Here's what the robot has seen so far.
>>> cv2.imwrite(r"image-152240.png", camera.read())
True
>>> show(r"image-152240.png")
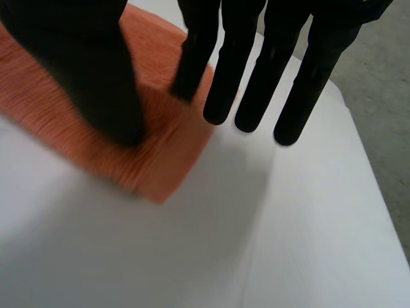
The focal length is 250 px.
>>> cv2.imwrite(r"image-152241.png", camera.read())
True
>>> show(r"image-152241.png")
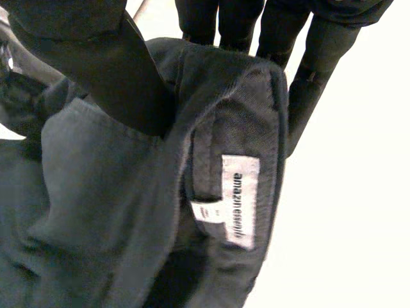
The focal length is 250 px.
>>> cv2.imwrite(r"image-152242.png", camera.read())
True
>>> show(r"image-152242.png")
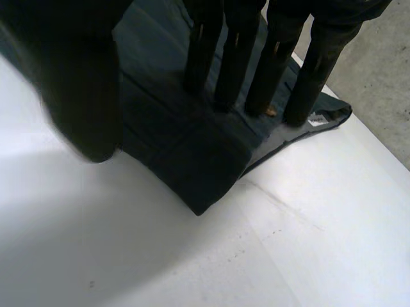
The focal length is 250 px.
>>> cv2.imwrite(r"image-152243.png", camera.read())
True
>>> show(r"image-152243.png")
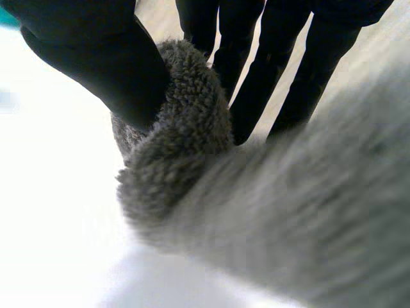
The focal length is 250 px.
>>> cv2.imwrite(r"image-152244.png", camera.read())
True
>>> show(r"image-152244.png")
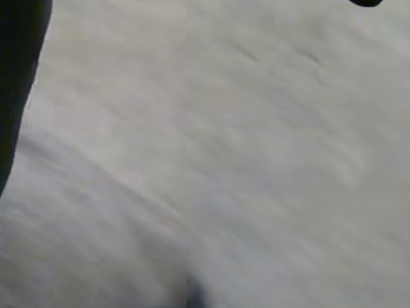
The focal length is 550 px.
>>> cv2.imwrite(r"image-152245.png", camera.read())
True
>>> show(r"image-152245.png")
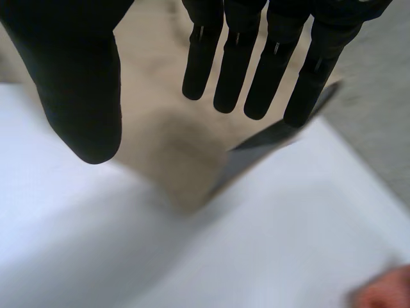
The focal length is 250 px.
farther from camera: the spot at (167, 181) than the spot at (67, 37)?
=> Yes.
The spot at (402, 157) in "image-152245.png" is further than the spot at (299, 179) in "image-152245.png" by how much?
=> 147 mm.
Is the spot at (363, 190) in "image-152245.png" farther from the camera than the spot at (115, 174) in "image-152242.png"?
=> Yes.
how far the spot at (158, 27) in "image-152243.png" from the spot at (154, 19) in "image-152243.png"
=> 38 mm.
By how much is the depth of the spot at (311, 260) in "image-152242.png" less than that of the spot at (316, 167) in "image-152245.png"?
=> 242 mm.
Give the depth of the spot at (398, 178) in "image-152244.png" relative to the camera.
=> 651 mm.
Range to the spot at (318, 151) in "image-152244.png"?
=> 643 mm.
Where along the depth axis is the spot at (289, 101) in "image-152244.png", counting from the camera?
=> 626 mm.
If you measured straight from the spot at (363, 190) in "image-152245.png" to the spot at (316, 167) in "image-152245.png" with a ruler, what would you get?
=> 130 mm.
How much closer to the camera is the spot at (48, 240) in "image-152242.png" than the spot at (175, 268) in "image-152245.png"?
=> 94 mm.
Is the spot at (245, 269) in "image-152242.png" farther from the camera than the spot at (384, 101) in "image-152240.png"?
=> No.
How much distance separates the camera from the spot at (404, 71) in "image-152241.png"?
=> 561 mm.
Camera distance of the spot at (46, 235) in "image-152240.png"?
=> 97 mm.
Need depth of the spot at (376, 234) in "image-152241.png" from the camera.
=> 577 mm.
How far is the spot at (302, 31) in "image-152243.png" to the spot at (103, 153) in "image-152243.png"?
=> 512 mm.
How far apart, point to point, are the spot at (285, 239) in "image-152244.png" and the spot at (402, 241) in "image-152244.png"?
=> 154 mm.
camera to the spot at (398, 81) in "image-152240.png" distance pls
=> 555 mm.
